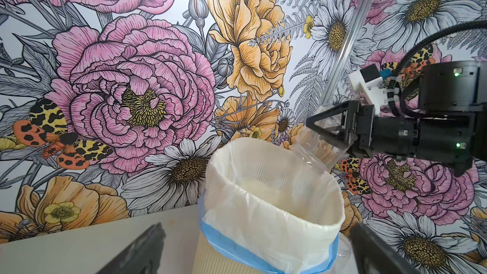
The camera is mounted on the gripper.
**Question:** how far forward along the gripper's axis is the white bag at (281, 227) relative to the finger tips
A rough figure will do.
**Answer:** Roughly 11 cm ahead of the tips.

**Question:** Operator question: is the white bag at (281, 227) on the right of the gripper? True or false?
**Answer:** True

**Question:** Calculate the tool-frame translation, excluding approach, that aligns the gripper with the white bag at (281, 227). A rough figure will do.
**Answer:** It's 3 cm to the right and 15 cm down.

